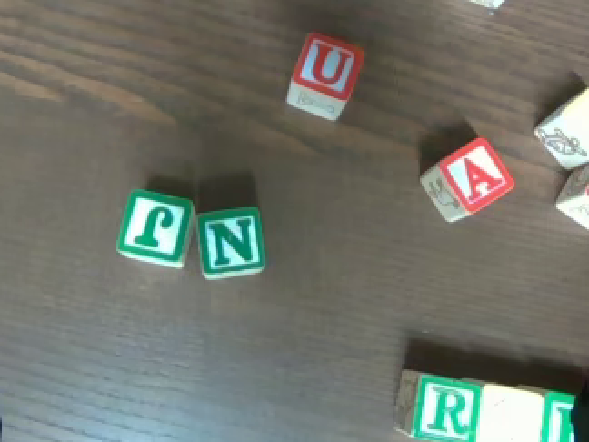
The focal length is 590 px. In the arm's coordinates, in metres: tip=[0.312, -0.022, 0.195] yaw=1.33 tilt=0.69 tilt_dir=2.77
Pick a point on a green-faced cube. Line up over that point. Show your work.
Green-faced cube: at (157, 217)
Where the gripper would land: (231, 359)
Gap right in the image ≈ -0.037 m
Gap up in the image ≈ 0.064 m
Image right, in the arm's axes = (cos(yaw), sin(yaw)) = (cos(1.33), sin(1.33)) = (0.238, 0.971)
Image up, in the arm's axes = (-sin(yaw), cos(yaw)) = (-0.971, 0.238)
Move = gap right · image right + gap up · image up = -0.037 · (0.238, 0.971) + 0.064 · (-0.971, 0.238) = (-0.071, -0.021) m
New position = tip + move = (0.312, -0.022) + (-0.071, -0.021) = (0.241, -0.043) m
Length of the move = √((-0.071)² + (-0.021)²) = 0.074 m
Lined up before the move (within 0.02 m)? 0.074 ≥ 0.02, so no
